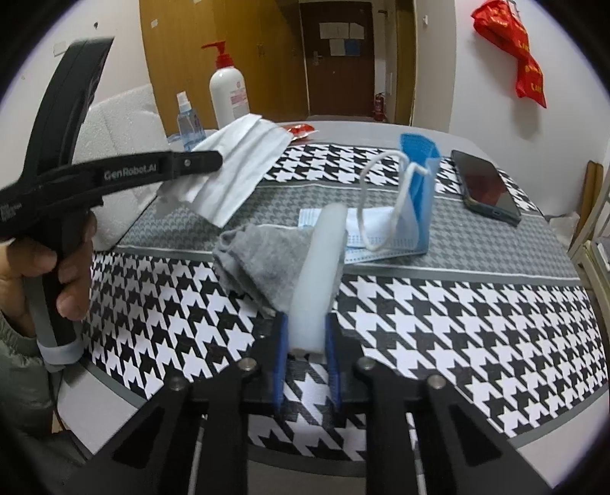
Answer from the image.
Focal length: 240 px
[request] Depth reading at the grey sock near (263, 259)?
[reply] about 134 millimetres
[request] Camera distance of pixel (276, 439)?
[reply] about 90 millimetres
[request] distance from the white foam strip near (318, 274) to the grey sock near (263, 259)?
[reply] about 33 millimetres
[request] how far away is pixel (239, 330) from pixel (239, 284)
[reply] about 28 millimetres
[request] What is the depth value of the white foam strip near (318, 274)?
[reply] about 133 millimetres
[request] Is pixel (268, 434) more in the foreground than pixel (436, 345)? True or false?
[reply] true
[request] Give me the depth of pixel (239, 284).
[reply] about 138 millimetres
